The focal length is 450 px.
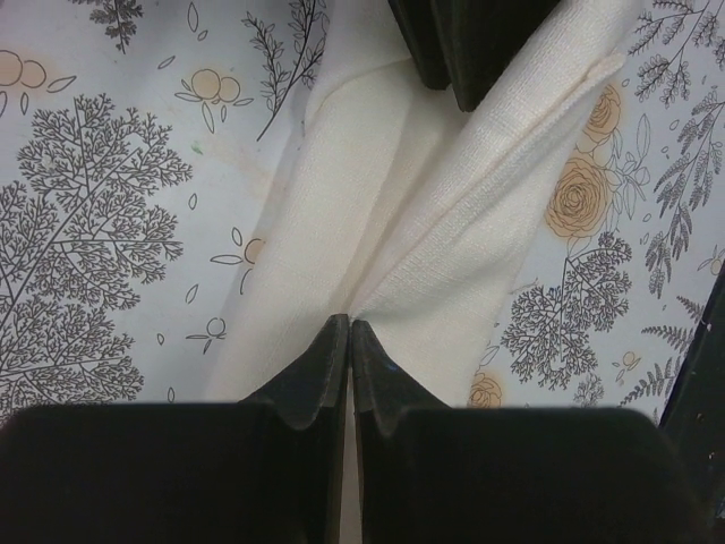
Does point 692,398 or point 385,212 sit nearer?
point 385,212

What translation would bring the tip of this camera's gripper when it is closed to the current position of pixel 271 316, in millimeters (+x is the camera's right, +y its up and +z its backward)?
(-28, 3, -11)

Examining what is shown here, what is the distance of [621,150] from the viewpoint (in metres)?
0.209

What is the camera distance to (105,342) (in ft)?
0.502

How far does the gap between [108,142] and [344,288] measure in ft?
0.310

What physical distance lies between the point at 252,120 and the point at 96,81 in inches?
1.99

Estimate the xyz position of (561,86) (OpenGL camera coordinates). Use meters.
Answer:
(0.062, 0.057, -0.132)

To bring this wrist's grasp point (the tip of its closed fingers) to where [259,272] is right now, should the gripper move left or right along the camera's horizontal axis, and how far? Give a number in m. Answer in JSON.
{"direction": "left", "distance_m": 0.033}

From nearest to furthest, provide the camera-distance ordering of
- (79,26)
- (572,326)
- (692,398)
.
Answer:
(79,26) → (572,326) → (692,398)

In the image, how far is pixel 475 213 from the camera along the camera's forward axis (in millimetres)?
141

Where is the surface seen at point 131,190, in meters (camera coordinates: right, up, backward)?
(-0.075, 0.029, -0.150)

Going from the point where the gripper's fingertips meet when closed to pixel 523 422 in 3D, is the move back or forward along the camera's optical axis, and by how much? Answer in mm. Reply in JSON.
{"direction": "back", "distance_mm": 116}

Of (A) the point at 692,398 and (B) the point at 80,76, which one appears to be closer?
(B) the point at 80,76

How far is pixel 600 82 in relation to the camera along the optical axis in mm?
133

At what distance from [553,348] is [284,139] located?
15.4 centimetres

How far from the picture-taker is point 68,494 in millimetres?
30

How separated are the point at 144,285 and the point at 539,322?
169 millimetres

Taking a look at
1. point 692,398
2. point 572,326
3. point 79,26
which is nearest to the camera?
point 79,26

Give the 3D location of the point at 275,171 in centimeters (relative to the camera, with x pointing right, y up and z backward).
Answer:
(-2.9, 3.8, -16.4)

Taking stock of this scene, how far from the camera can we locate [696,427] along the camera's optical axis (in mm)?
246

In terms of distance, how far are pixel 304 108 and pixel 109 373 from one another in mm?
118

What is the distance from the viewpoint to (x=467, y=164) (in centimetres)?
13.7

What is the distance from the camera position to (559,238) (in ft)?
0.669

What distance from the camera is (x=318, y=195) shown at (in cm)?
16.1

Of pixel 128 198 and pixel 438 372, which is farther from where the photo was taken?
pixel 438 372

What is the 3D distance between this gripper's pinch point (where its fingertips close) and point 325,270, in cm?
2.6

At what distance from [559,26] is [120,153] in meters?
0.145
